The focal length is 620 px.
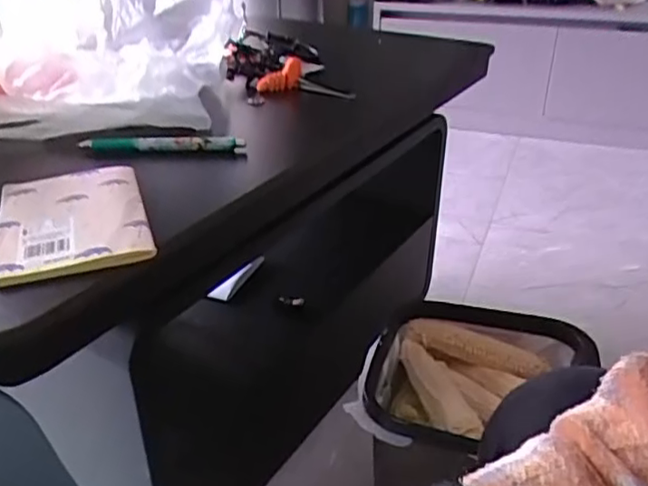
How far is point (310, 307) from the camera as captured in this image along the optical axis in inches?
29.78

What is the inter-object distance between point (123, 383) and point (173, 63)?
0.956 ft

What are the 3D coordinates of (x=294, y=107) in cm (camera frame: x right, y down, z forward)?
(-3.4, -15.8, 72.6)

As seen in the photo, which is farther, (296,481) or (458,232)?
(458,232)

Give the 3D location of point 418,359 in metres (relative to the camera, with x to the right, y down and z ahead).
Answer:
(0.101, 0.125, 0.671)

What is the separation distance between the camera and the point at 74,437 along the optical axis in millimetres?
513

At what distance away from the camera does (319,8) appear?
171.4 centimetres

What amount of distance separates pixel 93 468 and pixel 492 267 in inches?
34.94

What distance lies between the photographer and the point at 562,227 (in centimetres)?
137.9

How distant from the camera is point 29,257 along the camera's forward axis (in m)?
0.389

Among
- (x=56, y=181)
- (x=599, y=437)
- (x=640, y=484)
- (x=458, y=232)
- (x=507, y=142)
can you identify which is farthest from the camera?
(x=507, y=142)

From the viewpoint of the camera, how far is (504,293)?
3.837 feet

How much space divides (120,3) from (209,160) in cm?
23.3

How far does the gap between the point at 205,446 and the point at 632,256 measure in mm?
974

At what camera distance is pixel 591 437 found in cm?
28.2

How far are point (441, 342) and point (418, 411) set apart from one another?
8.9cm

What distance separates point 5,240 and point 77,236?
0.158ft

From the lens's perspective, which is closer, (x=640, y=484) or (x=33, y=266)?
(x=640, y=484)

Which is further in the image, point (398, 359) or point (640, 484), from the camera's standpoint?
point (398, 359)

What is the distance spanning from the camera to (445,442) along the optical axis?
21.43 inches

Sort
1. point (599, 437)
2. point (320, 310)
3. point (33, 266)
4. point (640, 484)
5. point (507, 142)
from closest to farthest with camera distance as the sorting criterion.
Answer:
1. point (640, 484)
2. point (599, 437)
3. point (33, 266)
4. point (320, 310)
5. point (507, 142)

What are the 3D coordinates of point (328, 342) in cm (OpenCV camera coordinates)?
(0.5, 12.1, 76.0)

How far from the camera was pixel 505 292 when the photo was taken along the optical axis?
3.835ft
